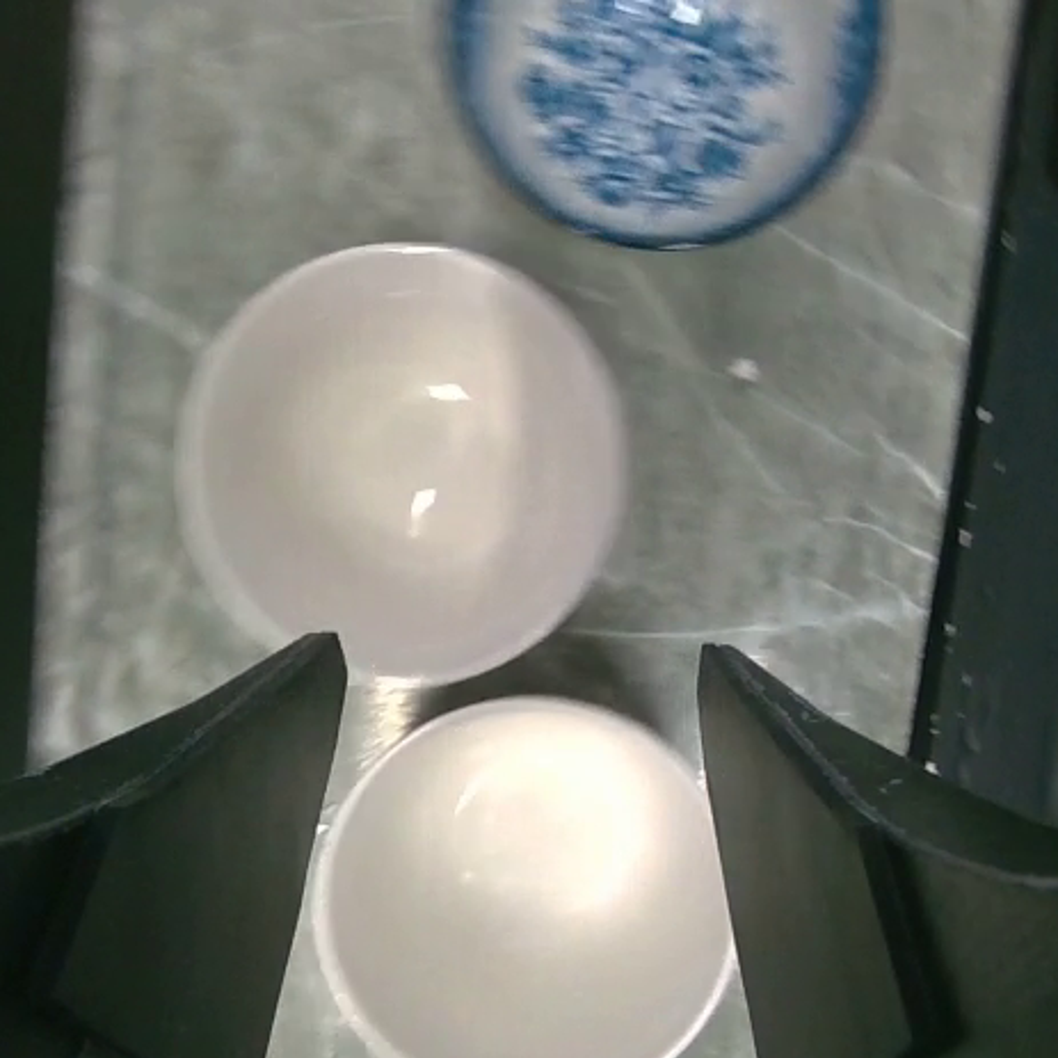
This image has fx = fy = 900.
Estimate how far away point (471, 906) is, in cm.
29.4
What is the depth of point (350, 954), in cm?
25.0
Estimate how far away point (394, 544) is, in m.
0.301
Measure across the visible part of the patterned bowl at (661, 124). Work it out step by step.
Physical size: about 10.5 cm
Edges: (471, 124), (858, 124)
Size in pixels = 858 - 471 = 387 px
